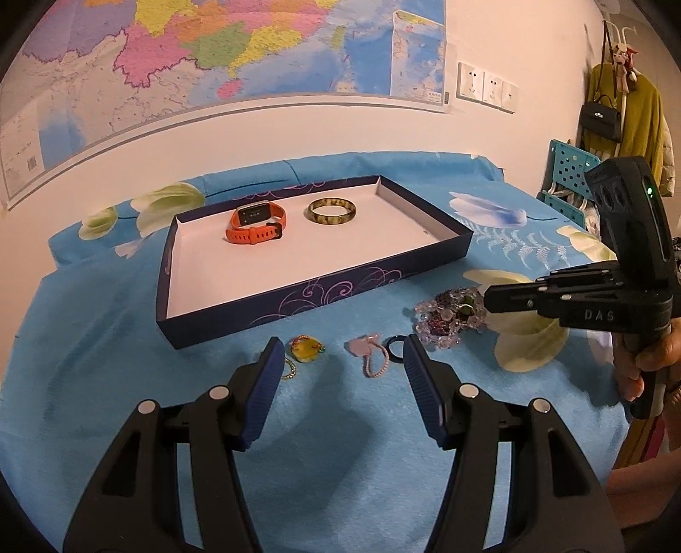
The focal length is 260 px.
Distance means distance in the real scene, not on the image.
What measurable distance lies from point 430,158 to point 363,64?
238 mm

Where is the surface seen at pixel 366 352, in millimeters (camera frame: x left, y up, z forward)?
(-16, -54, 174)

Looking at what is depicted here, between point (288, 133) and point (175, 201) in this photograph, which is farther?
point (288, 133)

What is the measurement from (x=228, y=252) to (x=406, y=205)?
231 millimetres

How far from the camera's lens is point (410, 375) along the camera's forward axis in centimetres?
10.7

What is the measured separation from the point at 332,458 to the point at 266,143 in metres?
0.409

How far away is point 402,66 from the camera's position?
359mm

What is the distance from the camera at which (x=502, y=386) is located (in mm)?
147

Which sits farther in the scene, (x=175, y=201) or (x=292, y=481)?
(x=175, y=201)

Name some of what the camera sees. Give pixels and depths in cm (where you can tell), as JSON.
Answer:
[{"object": "mottled green bangle", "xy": [331, 209]}, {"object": "orange smartwatch", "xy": [256, 224]}, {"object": "blue floral cloth", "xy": [128, 362], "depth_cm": 14.5}, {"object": "thin chain", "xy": [292, 369]}, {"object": "shallow dark blue box tray", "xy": [273, 304], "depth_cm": 18.1}, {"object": "small dark blue ring", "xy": [394, 343]}]

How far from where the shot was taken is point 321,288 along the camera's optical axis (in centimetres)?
19.3

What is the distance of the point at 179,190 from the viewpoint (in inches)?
12.84

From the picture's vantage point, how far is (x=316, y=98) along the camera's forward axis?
0.350 meters

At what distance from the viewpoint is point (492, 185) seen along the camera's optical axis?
1.584 ft

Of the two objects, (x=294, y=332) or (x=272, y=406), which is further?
(x=294, y=332)

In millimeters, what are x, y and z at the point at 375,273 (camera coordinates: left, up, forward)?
(-27, 1, 211)

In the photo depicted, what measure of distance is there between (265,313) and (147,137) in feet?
1.115

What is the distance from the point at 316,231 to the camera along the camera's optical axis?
293mm
